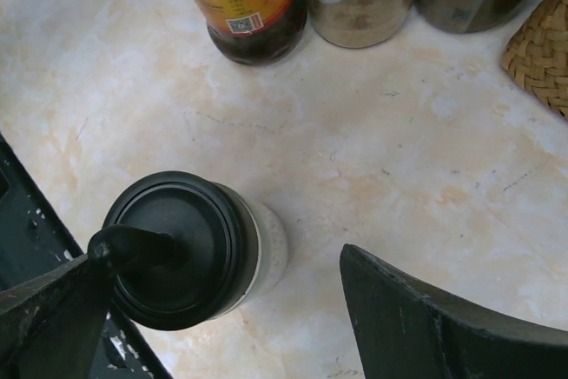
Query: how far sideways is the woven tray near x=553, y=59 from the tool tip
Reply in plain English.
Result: The left/right displacement of the woven tray relative to the tool tip is 158 mm to the right.
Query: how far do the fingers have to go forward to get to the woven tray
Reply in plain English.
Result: Projected onto the approach axis, the distance from the fingertips to the woven tray comes to 89 mm.
